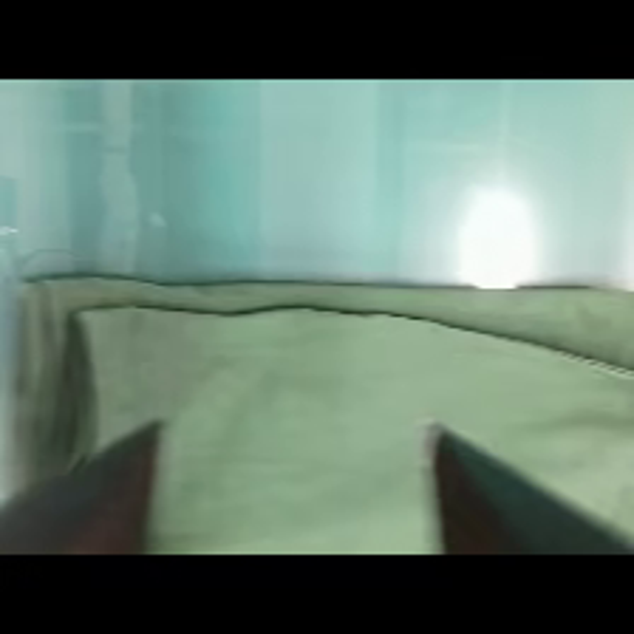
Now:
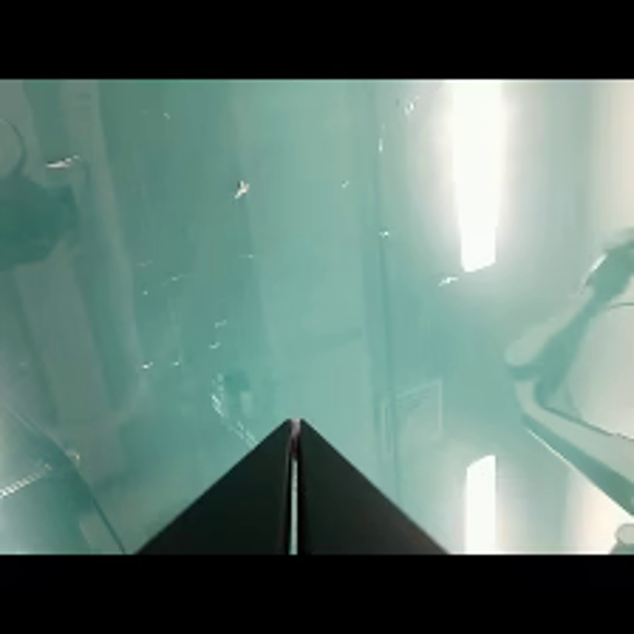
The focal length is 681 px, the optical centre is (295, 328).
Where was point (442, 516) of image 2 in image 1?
out of view
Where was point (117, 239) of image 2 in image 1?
out of view
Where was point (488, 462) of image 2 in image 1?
out of view
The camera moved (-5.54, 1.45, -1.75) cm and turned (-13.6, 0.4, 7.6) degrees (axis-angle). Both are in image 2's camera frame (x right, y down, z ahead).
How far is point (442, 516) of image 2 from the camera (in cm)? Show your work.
Same point in image 1: out of view, so can't triangulate
Estimated depth ≈ 44.6 cm
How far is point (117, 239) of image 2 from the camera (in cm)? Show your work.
Same point in image 1: out of view, so can't triangulate
Estimated depth ≈ 29.6 cm
